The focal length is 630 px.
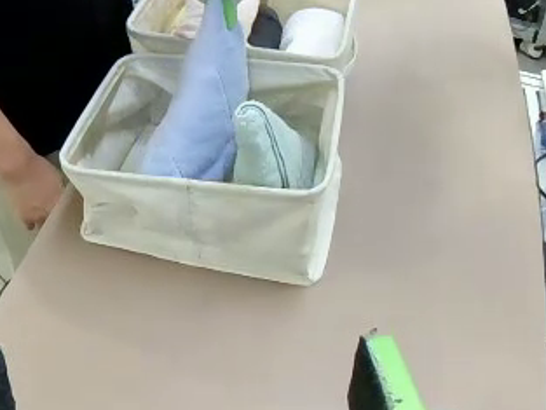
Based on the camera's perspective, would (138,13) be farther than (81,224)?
Yes

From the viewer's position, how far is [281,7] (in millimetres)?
941

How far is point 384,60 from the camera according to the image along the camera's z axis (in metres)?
0.974

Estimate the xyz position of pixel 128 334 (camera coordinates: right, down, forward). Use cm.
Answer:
(-14.6, 13.4, 62.7)

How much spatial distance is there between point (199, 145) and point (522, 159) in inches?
18.56

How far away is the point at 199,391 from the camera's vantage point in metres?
0.591

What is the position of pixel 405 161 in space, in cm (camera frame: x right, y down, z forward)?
(17.6, -5.6, 82.2)

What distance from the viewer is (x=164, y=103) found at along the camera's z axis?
0.795 m

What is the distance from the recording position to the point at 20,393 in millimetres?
567

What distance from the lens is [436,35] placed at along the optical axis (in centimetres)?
103.3

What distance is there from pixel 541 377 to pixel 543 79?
781 millimetres

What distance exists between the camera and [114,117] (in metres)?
0.766

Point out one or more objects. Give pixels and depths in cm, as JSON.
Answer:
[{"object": "white roll", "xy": [311, 32], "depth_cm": 85.5}]

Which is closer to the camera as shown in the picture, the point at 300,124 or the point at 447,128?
the point at 300,124

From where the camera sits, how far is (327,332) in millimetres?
647

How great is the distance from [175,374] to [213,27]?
35.8 cm

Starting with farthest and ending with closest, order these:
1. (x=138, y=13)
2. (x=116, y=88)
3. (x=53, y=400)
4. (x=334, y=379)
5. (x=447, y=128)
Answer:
(x=447, y=128), (x=138, y=13), (x=116, y=88), (x=334, y=379), (x=53, y=400)

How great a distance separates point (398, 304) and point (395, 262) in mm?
56
